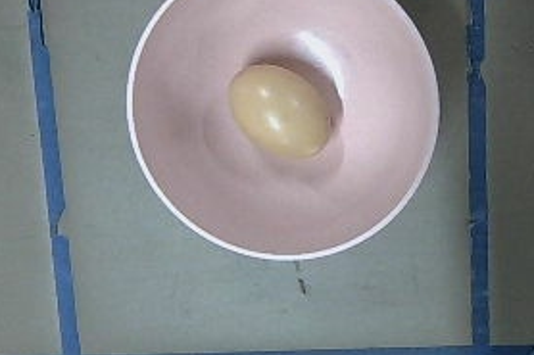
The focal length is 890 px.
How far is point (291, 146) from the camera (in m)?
0.460
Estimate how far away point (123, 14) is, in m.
0.485
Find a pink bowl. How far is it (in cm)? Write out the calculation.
Pixel: (300, 12)
Edges: (127, 105), (438, 105)
Size in the image = 438 - 127 = 311 px
Real size ≈ 14.9 cm
Depth = focal length × real size / size in the image = 890 × 14.9 / 311 = 42.6 cm
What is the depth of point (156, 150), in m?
0.439
